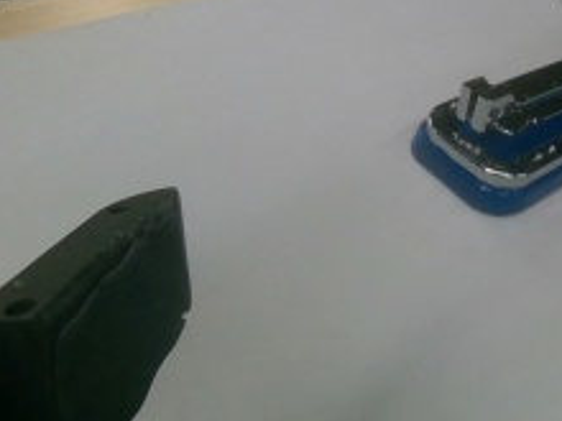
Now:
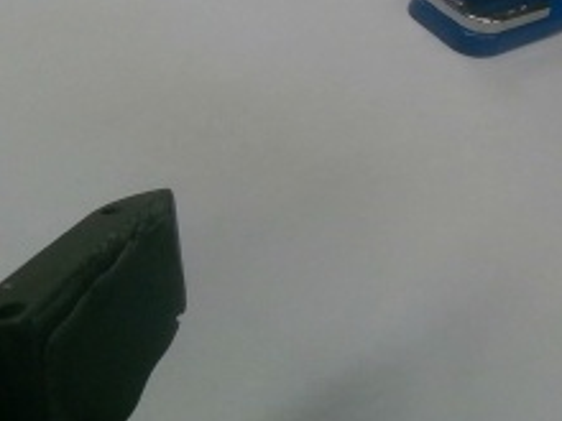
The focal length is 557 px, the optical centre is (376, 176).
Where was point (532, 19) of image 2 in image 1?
[561, 162]
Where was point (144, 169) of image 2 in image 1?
out of view
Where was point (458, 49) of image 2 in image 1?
[477, 207]
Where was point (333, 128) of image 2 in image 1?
[335, 353]
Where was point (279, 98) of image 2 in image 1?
[265, 307]
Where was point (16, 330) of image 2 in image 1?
on the gripper
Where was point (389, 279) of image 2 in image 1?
out of view
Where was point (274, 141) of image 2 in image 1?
[261, 383]
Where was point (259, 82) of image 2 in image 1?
[239, 284]
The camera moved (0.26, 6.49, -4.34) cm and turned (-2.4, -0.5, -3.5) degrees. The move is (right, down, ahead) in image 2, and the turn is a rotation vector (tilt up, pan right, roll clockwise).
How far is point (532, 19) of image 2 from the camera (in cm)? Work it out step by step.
Match in image 1: (561, 162)
Lens distortion: small
Without the rotation = (561, 162) rotated by (2.4, 0.5, 3.5) degrees = (568, 150)
Disparity in y = 150 − 19 = 131 px
Pixels from centre = 150 − 176 = -26 px
Depth = (focal length × move down − pixels from centre × move ahead) / disparity = (557 × 6.49 − (-26) × (-4.34)) / 131 = (3614.93 − 112.84) / 131 = 3502.09 / 131 = 26.7 cm
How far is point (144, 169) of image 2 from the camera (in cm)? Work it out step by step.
Match in image 1: out of view, so can't triangulate
Estimated depth ≈ 19.2 cm
